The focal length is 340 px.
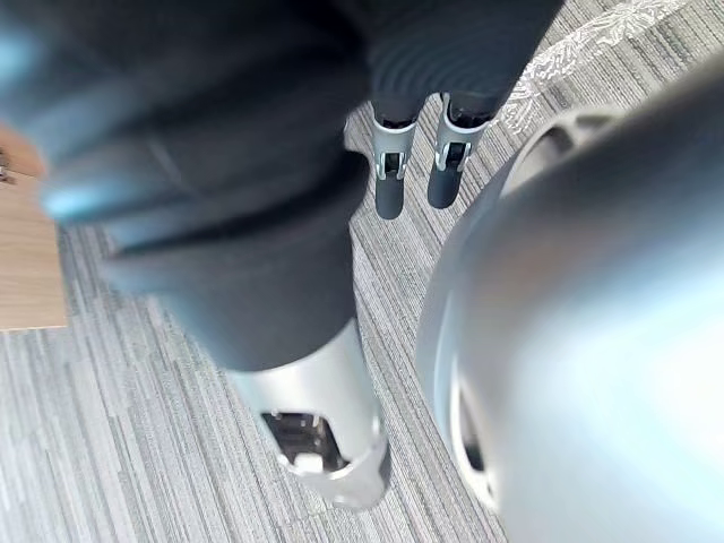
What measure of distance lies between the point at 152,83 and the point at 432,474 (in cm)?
67.7

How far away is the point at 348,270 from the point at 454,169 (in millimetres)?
127

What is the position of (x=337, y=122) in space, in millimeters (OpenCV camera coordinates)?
(-3, -30, 64)

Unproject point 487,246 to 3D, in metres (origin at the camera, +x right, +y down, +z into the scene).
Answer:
(0.046, -0.013, 0.118)

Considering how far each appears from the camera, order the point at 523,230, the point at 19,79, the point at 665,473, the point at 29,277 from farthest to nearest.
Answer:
the point at 29,277 > the point at 523,230 > the point at 665,473 > the point at 19,79

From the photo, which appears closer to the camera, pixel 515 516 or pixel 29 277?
pixel 515 516

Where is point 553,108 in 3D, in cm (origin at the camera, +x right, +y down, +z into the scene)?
(30.2, -26.3, 51.6)

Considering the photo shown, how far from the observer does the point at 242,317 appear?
7.9 cm

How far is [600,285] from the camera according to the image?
8.2 cm

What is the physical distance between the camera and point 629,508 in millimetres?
81

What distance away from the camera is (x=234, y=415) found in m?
0.82

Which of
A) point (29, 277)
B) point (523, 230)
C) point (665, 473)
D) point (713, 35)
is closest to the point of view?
point (665, 473)

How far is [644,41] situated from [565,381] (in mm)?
628

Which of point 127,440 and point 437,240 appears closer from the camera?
point 437,240

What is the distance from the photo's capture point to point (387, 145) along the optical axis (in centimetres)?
16.4

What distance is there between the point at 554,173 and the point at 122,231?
118 millimetres

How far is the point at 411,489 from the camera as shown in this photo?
2.023 feet

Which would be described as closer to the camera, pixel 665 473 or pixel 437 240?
pixel 665 473

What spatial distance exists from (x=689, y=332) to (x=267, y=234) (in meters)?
0.09

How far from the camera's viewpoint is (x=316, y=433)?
3.79 inches

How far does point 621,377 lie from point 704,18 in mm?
656

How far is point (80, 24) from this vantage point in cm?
4.6

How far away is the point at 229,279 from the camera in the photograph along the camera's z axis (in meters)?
0.07
